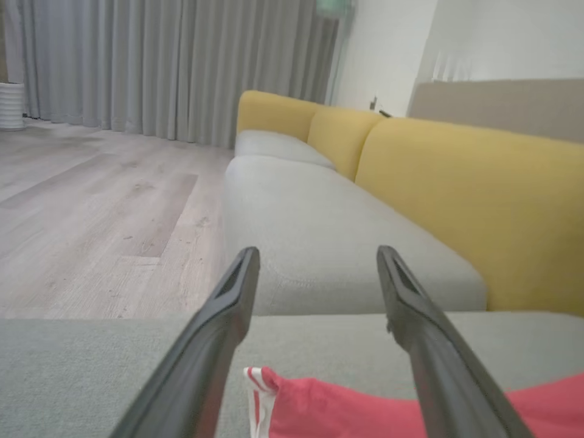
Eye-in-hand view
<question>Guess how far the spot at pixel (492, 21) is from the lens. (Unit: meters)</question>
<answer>1.498</answer>
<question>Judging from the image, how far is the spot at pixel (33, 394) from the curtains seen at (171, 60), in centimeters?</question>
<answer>353.3</answer>
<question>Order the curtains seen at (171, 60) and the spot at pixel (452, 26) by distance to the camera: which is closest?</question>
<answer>spot at pixel (452, 26)</answer>
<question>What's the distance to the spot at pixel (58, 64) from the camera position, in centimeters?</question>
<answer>297.1</answer>
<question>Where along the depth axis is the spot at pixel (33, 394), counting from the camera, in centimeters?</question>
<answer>22.8</answer>
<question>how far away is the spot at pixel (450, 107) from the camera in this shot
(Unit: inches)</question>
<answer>54.9</answer>
